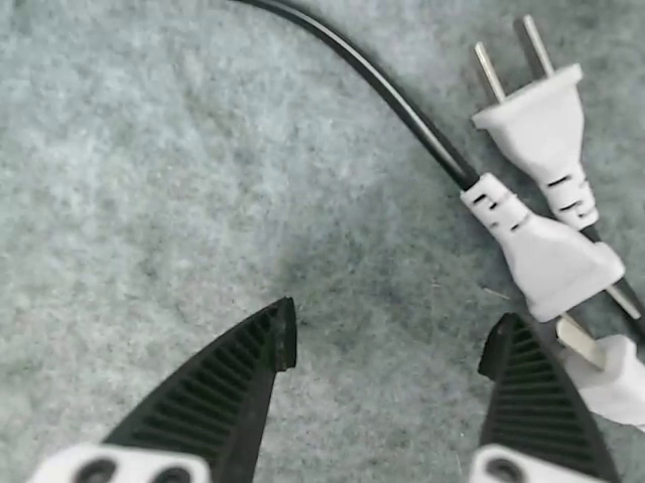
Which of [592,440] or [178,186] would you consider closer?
[592,440]

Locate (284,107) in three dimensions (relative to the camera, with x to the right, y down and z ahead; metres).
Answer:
(-0.009, -0.034, 0.121)

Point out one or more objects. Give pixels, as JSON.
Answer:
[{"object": "black cable", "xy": [373, 76]}]

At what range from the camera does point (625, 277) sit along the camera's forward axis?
13.6 cm

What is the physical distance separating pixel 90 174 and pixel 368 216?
0.249 ft

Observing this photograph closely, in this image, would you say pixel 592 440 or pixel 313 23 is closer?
pixel 592 440

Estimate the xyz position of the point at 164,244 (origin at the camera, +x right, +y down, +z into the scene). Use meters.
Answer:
(-0.042, 0.002, 0.127)

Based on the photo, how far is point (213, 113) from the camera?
121 mm

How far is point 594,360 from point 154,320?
12.3cm

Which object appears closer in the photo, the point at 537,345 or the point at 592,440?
the point at 592,440

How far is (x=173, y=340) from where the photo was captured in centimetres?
13.1

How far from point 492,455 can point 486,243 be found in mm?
69

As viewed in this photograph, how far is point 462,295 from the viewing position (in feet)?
0.432

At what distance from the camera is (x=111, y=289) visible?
128mm

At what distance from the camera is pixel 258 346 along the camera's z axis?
0.104 m

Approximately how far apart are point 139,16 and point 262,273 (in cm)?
7.3

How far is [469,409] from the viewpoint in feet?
0.453

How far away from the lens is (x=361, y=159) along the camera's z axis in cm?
12.4
